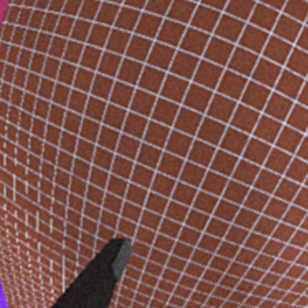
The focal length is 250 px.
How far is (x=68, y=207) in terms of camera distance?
0.462 feet

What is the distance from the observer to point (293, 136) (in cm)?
9.5

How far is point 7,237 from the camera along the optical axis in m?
0.17

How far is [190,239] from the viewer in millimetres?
124

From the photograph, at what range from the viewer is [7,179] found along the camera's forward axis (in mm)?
152

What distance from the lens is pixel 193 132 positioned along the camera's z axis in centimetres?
10.8

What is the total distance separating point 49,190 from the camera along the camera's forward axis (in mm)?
142

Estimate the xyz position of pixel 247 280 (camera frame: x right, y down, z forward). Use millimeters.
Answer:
(51, 74, 123)

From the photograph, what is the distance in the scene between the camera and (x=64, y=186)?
0.450 feet

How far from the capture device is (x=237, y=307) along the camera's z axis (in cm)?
13.2
